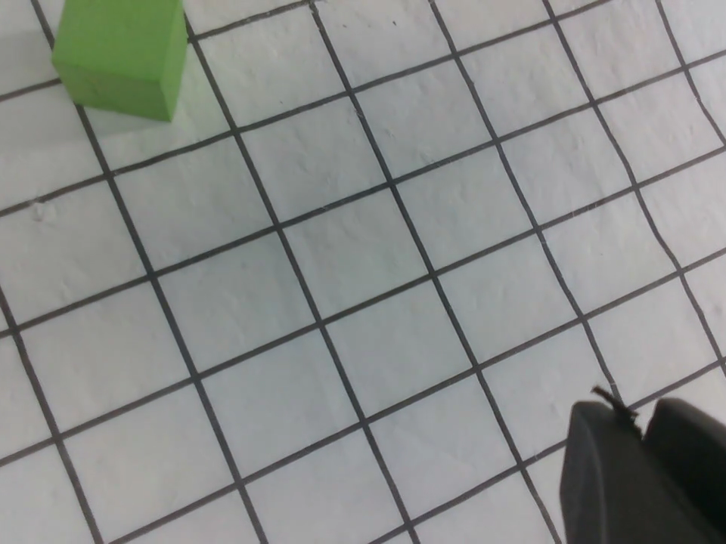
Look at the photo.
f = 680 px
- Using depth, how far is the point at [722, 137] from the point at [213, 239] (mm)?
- 213 millimeters
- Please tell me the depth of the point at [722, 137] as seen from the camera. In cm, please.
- 28.7 centimeters
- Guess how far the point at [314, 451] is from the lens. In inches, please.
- 9.3 inches
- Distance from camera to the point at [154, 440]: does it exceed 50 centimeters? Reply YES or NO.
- NO
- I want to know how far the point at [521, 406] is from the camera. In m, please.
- 0.252 meters
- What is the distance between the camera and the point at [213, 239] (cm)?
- 24.4 centimeters
